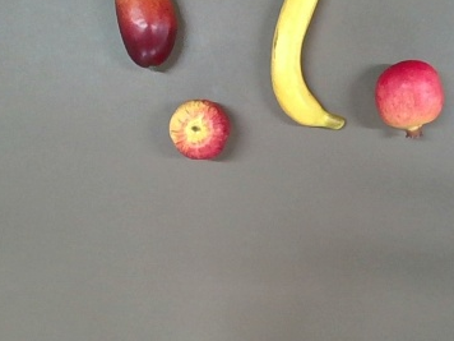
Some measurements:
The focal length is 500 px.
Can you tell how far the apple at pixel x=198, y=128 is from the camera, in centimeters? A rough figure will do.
57 centimeters
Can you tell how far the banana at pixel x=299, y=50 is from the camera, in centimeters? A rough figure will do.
58 centimeters
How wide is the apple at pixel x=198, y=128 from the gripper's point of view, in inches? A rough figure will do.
3 inches
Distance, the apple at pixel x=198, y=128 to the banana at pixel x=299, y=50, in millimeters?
148 millimeters
